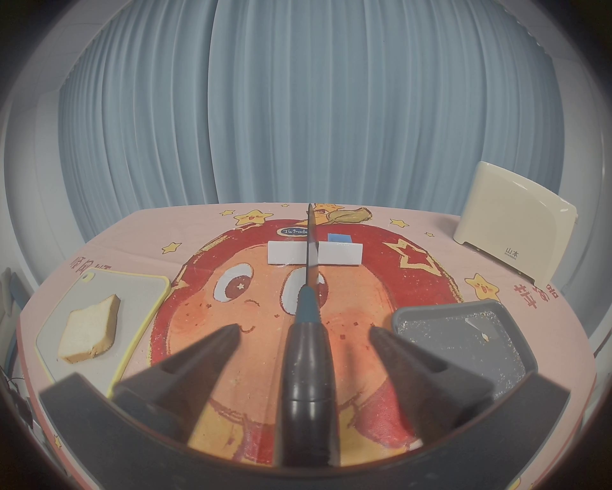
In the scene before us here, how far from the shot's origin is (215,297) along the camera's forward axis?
0.16 meters

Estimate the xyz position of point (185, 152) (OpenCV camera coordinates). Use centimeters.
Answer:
(-70.8, -54.6, 74.8)

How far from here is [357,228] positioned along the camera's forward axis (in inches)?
11.63

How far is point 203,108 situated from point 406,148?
1063 mm

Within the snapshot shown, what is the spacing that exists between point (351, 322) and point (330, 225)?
0.655ft

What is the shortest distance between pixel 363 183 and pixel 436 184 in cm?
42.5

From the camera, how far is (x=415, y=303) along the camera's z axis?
0.15 meters

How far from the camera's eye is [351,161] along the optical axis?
29.74 inches

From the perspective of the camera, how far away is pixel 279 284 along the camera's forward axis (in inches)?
7.03

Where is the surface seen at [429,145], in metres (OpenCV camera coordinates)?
(0.620, -0.510, 0.639)

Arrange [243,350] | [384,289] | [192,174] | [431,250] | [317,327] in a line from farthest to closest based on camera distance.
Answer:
[192,174] → [431,250] → [384,289] → [243,350] → [317,327]

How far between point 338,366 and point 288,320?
58mm

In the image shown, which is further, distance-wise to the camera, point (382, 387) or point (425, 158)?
point (425, 158)

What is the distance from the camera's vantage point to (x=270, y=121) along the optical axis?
71.7 cm

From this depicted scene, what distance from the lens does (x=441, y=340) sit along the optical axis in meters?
0.11

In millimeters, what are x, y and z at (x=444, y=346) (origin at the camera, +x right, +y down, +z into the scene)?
(119, 87, 103)

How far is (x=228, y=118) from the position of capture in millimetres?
671

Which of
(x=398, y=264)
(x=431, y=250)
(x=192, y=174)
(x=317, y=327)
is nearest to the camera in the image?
(x=317, y=327)

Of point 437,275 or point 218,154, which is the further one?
point 218,154

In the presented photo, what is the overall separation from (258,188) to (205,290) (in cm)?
80.9

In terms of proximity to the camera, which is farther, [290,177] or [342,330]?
[290,177]

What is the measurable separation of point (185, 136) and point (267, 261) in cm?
102.2

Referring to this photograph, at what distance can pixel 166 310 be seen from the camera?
0.13m
